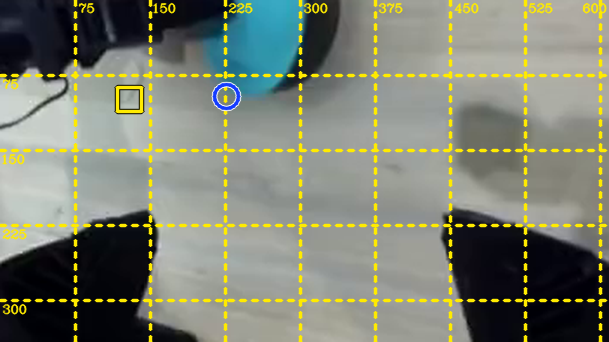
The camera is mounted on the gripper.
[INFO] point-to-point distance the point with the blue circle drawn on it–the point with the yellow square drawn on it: 103 mm.
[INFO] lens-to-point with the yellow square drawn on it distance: 530 mm.
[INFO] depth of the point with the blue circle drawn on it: 477 mm.
